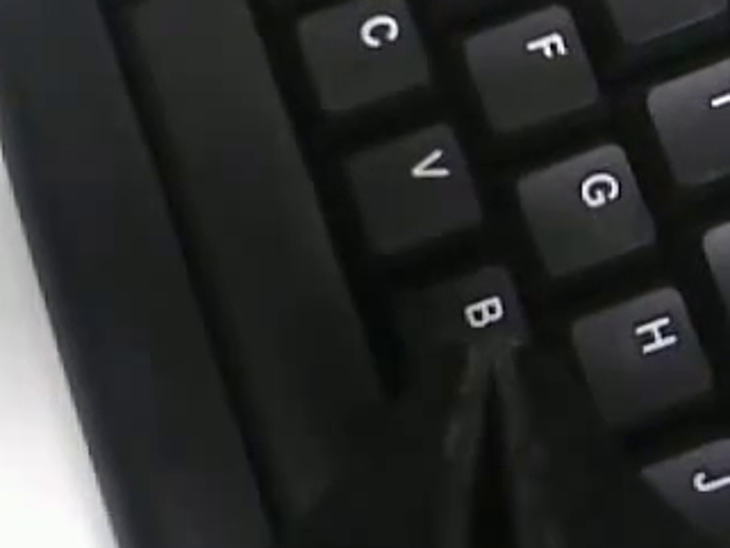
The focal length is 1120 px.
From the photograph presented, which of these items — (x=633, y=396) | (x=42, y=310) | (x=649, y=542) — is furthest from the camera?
(x=42, y=310)

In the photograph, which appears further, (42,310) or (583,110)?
(42,310)

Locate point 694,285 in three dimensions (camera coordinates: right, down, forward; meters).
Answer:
(0.040, 0.002, 0.133)

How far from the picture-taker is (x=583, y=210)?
0.135 m

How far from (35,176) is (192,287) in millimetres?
26

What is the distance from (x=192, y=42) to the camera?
143 millimetres

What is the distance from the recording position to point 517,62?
0.448ft

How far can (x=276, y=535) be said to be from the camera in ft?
0.462

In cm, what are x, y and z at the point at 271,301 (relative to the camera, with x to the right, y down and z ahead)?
(-1.1, 0.3, 14.0)

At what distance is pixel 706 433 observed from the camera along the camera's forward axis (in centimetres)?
13.2

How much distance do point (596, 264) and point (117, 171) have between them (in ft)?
0.203

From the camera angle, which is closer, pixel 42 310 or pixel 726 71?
pixel 726 71

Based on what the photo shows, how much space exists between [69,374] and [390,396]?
43mm

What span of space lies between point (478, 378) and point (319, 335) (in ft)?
0.120

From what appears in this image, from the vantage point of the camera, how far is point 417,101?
139 mm

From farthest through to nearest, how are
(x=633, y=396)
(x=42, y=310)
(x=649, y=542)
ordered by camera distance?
(x=42, y=310) → (x=633, y=396) → (x=649, y=542)

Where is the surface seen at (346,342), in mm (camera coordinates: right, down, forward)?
(-2, 8, 138)

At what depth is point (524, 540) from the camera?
7.9 centimetres

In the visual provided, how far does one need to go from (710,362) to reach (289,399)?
0.051 metres

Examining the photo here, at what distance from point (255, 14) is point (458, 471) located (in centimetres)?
7.6

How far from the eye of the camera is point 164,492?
145 millimetres

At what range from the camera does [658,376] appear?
132 millimetres

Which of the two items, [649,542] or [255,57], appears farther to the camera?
[255,57]
